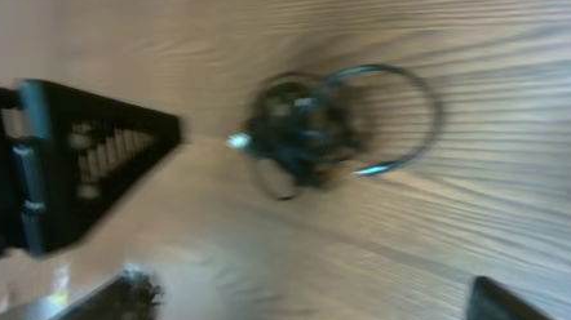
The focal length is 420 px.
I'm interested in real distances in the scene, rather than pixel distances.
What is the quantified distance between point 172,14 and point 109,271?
1.526ft

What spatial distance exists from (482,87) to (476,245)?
0.409 ft

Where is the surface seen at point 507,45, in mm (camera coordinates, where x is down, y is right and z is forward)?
(-84, 164, 294)

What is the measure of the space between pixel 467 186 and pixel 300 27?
227mm

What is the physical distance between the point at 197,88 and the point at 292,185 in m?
0.199

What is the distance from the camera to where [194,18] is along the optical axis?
1.788 ft

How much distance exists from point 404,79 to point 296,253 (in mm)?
218

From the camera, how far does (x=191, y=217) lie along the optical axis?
1.911ft

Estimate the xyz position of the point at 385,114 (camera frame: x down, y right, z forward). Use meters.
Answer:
(-0.041, 0.090, 0.368)

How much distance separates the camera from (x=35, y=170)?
0.161m

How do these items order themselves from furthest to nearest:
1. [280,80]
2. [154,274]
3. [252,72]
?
[154,274] > [252,72] > [280,80]

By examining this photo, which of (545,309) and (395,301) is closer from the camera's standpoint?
(545,309)

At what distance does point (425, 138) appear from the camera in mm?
344

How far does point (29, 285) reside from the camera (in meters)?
0.888

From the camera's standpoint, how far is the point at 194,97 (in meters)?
0.557

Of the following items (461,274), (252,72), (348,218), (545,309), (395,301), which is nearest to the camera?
(545,309)

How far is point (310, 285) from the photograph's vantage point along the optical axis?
0.446 meters

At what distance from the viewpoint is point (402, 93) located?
0.355 metres

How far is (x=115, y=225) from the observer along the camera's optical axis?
73.8 centimetres

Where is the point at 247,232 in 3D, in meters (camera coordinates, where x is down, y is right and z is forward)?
(0.086, -0.044, 0.508)

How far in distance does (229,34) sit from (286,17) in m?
0.093

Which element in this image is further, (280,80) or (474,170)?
(280,80)
